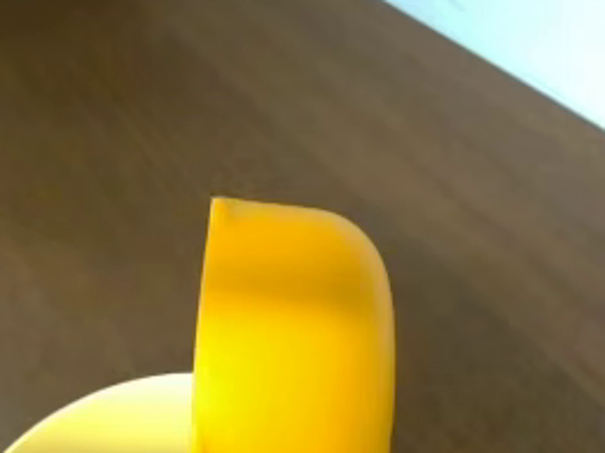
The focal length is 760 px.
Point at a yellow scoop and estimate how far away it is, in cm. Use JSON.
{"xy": [290, 447], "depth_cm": 10.8}
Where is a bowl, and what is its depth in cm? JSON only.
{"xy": [108, 447], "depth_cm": 23.6}
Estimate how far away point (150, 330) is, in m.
0.359
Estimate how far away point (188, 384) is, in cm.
22.6
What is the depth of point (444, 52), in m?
0.506
